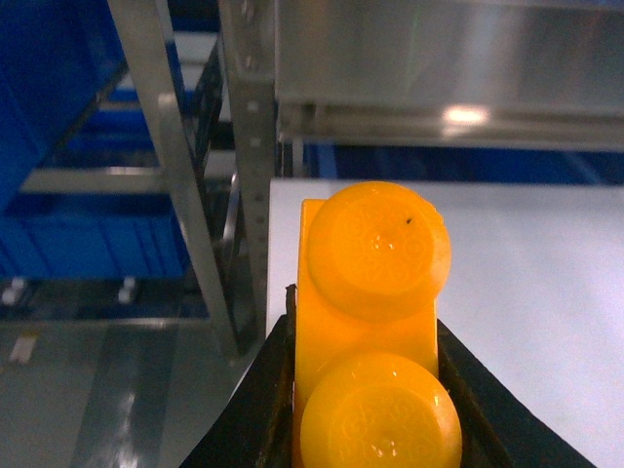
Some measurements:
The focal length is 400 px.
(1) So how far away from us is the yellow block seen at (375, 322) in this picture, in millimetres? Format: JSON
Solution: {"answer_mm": 74}
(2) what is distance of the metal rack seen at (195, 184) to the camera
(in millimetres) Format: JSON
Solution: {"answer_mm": 481}
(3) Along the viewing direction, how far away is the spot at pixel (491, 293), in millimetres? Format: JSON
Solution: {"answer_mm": 315}
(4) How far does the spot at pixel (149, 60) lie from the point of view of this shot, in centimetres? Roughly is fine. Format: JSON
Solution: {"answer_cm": 35}
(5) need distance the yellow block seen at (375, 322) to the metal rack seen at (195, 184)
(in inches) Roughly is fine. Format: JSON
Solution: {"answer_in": 18}
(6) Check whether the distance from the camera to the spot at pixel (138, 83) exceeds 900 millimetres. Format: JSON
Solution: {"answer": false}
